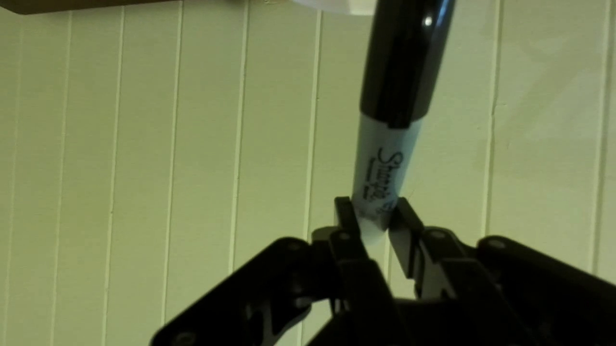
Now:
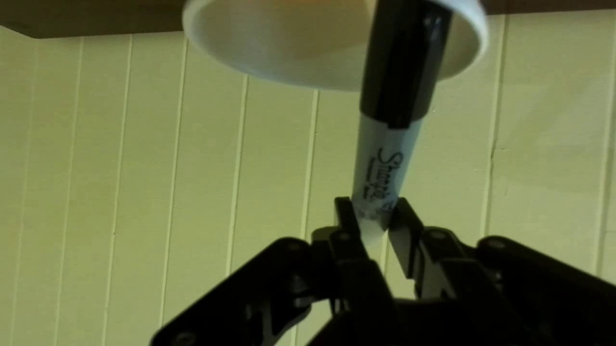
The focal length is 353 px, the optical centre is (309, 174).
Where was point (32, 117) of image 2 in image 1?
[21, 101]
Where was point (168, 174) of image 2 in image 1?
[167, 149]
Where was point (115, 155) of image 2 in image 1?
[111, 134]
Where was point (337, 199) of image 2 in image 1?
on the gripper
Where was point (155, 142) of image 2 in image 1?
[152, 117]
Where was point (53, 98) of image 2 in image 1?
[42, 79]
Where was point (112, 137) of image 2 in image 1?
[107, 115]
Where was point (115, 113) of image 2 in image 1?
[109, 91]
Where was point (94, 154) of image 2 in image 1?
[89, 133]
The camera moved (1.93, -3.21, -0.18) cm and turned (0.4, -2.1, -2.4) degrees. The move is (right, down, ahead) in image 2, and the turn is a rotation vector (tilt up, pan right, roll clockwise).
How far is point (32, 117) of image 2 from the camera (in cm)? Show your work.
Same point in image 1: (21, 101)
Lens distortion: small
Corrected for the turn = (21, 101) rotated by (-0.4, 2.1, 2.4) degrees = (45, 94)
Parallax in y = 94 − 117 = -23 px
Pixels from centre = 94 − 174 = -80 px
Depth = (focal length × move down − pixels from centre × move ahead) ÷ parallax = (353 × (-3.21) − (-80) × (-0.18)) ÷ (-23) = (-1133.13 − 14.4) ÷ (-23) = -1147.53 ÷ (-23) = 49.9 cm
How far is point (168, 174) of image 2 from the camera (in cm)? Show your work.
Same point in image 1: (167, 149)
Lens distortion: small
Corrected for the turn = (167, 149) rotated by (-0.4, 2.1, 2.4) degrees = (183, 146)
Parallax in y = 146 − 174 = -28 px
Pixels from centre = 146 − 174 = -28 px
Depth = (focal length × move down − pixels from centre × move ahead) ÷ parallax = (353 × (-3.21) − (-28) × (-0.18)) ÷ (-28) = (-1133.13 − 5.04) ÷ (-28) = -1138.17 ÷ (-28) = 40.6 cm
